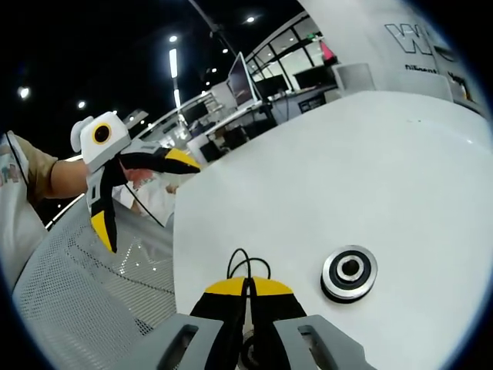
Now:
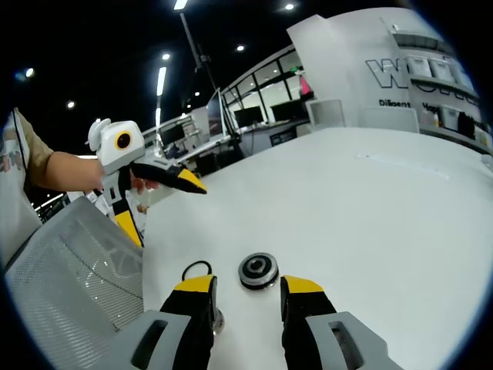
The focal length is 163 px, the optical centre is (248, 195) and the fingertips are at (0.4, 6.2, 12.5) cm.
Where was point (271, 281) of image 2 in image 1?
[367, 292]
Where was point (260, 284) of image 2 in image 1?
[353, 297]
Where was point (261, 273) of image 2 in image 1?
[357, 281]
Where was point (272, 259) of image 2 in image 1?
[370, 258]
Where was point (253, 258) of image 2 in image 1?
[346, 256]
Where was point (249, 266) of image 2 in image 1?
[340, 268]
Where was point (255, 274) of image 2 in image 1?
[348, 282]
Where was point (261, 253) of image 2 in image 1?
[353, 246]
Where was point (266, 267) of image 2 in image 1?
[365, 272]
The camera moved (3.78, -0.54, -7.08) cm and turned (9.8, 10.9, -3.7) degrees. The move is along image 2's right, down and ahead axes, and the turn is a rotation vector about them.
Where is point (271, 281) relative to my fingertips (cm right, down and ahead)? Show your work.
Same point in image 1: (367, 292)
Lens distortion: too large to triangulate
Estimated depth ~ 14.4 cm
Right of the camera ~ 2.3 cm
Down from the camera ~ 8.4 cm
Offset = (right, down, depth) - fingertips = (2.3, 8.4, 14.4) - (0.4, 6.2, 12.5) = (1.9, 2.2, 1.9) cm
Between the fingers? no
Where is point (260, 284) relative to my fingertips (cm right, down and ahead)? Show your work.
Same point in image 1: (353, 297)
Lens distortion: too large to triangulate
Estimated depth ~ 14.2 cm
Right of the camera ~ 1.2 cm
Down from the camera ~ 8.7 cm
Offset = (right, down, depth) - fingertips = (1.2, 8.7, 14.2) - (0.4, 6.2, 12.5) = (0.8, 2.5, 1.7) cm
Between the fingers? no
